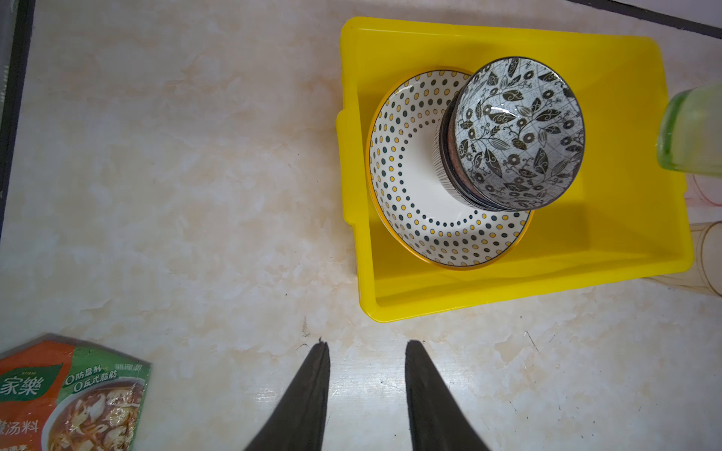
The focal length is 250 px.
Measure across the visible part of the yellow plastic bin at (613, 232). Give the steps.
Physical size ≈ 24.1 cm
Edges: (485, 27), (531, 295)
Size in the image = √((531 - 485)² + (295 - 27)²) = 272 px
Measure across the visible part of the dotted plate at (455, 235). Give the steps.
Physical size ≈ 19.3 cm
Edges: (397, 87), (479, 265)
Size in the image = √((479 - 397)² + (265 - 87)²) = 196 px
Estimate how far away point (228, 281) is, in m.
0.273
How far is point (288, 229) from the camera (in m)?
0.289
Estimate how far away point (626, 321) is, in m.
0.368
